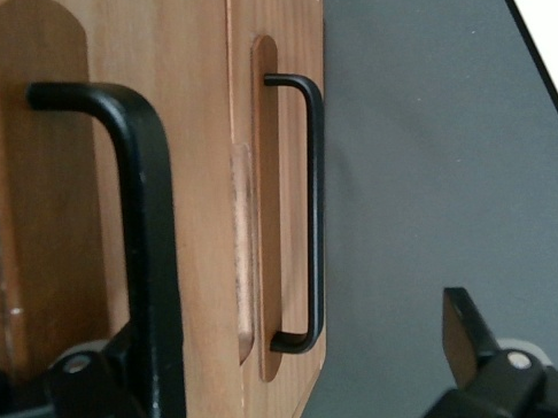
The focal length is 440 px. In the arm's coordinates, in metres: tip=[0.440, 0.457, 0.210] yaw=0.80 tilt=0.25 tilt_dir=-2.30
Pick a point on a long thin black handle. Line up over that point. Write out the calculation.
Long thin black handle: at (128, 115)
Spot straight below the gripper: (394, 169)
Offset right in the image ≈ -0.024 m
Offset up in the image ≈ 0.067 m
Image right, in the arm's axes = (cos(yaw), sin(yaw)) = (cos(0.80), sin(0.80)) = (0.697, 0.717)
Image up, in the arm's axes = (-sin(yaw), cos(yaw)) = (-0.717, 0.697)
Move = offset right · image right + offset up · image up = -0.024 · (0.697, 0.717) + 0.067 · (-0.717, 0.697) = (-0.065, 0.029) m
Target = tip + move = (0.440, 0.457) + (-0.065, 0.029) = (0.375, 0.486) m
Length of the move = √((-0.065)² + 0.029²) = 0.071 m
Lined up to begin with (within 0.02 m)? 0.071 ≥ 0.02, so no
